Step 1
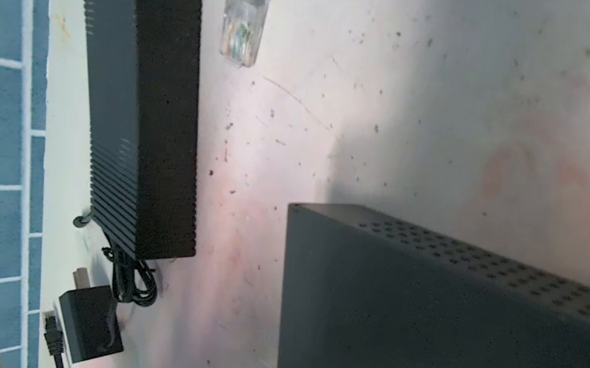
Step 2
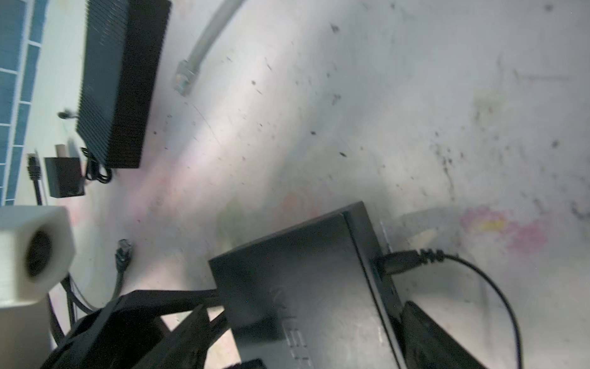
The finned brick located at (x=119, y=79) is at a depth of 17 centimeters.
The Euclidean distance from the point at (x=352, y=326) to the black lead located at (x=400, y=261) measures 3 centimeters.
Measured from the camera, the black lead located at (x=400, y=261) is 10 centimeters away.
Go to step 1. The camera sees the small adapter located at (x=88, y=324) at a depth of 35 centimeters.
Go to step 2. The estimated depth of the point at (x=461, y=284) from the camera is 9 centimeters.
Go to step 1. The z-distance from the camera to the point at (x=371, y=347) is 10 centimeters.
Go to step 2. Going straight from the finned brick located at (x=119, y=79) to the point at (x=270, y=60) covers 13 centimeters.
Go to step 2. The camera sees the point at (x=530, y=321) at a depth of 8 centimeters.
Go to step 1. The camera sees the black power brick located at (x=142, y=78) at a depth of 22 centimeters.
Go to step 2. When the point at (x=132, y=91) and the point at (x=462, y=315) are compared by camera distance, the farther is the point at (x=132, y=91).
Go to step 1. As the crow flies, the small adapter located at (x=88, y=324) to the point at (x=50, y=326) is 18 centimeters.
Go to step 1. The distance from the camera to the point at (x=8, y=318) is 63 centimeters.
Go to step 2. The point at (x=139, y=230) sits 24 centimeters from the camera.
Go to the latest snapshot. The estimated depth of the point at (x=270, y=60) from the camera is 13 centimeters.
